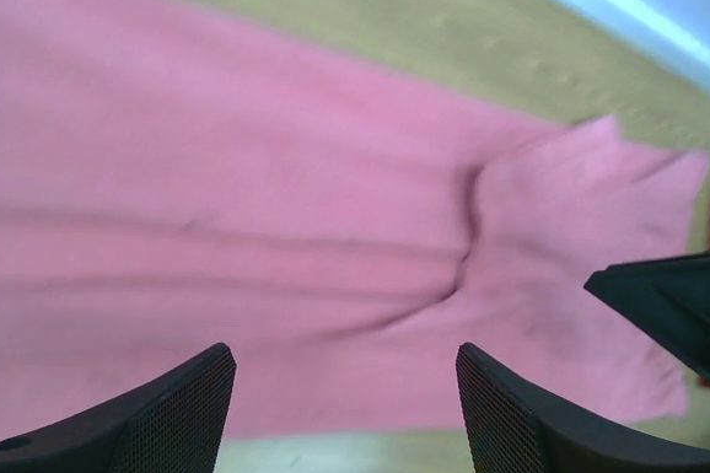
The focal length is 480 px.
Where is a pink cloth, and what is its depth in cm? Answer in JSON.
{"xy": [191, 179], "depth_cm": 25.8}
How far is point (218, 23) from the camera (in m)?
0.26
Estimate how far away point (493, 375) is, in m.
0.11
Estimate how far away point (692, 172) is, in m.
0.47
